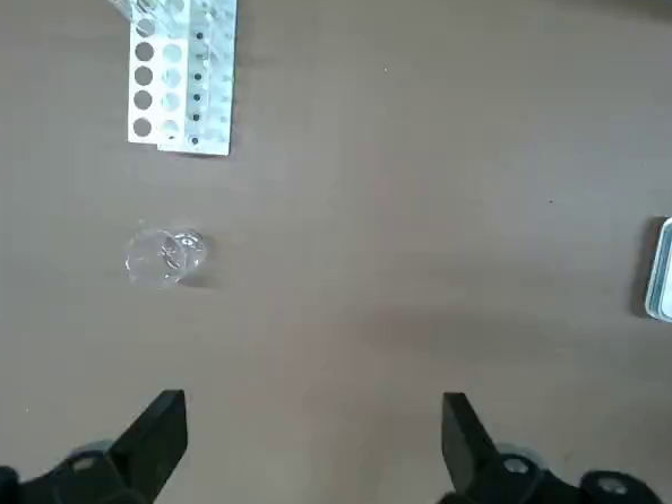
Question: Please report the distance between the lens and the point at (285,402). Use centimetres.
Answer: That's 67 centimetres.

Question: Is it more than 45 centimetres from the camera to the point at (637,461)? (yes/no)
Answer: Yes

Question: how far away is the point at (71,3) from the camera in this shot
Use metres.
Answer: Approximately 0.62 metres.

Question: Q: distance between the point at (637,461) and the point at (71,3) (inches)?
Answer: Somewhere around 42 inches.

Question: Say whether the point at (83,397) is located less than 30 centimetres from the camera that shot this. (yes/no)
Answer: No

